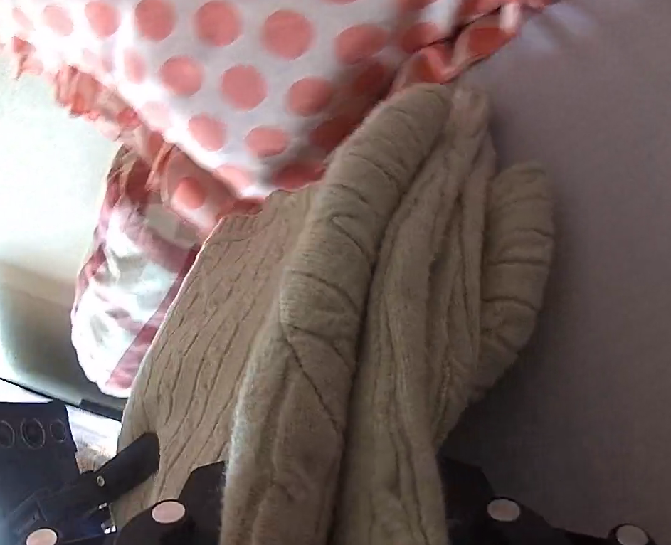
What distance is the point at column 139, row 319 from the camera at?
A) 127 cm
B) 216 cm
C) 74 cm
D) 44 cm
D) 44 cm

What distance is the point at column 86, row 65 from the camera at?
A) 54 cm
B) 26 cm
B) 26 cm

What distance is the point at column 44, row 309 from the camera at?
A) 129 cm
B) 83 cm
B) 83 cm

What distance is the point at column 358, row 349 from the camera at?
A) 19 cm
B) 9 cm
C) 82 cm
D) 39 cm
B) 9 cm

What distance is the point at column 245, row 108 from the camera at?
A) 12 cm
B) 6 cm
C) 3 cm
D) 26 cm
D) 26 cm

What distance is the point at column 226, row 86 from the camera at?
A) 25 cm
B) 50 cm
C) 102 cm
A) 25 cm

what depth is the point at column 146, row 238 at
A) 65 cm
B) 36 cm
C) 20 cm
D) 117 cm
B) 36 cm

